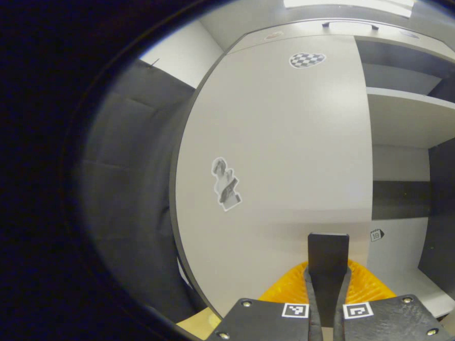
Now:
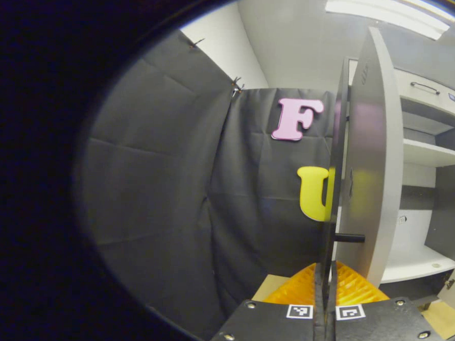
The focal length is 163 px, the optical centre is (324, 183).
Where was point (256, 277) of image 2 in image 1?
hidden
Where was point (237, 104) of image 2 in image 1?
hidden
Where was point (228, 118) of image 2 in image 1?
hidden
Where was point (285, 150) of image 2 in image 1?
hidden
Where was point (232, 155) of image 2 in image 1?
hidden
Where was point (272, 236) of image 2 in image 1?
hidden
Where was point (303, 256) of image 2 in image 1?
hidden
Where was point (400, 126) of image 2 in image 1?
moved
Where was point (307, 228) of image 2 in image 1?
hidden
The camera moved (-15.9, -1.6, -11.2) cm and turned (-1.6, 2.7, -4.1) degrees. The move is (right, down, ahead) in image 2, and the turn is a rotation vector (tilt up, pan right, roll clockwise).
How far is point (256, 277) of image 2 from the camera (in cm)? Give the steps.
In image 1: hidden, so can't triangulate
Depth: about 48.2 cm
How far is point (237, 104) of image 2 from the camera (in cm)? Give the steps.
In image 1: hidden, so can't triangulate
Depth: about 49.2 cm
